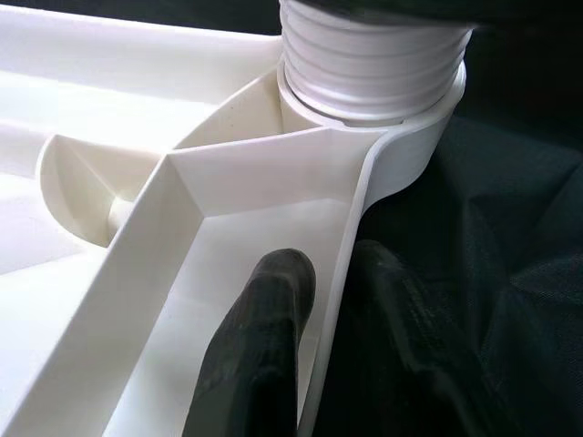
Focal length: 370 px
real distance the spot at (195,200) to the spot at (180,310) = 4 centimeters
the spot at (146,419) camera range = 11 centimeters
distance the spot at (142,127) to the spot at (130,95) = 2 centimeters
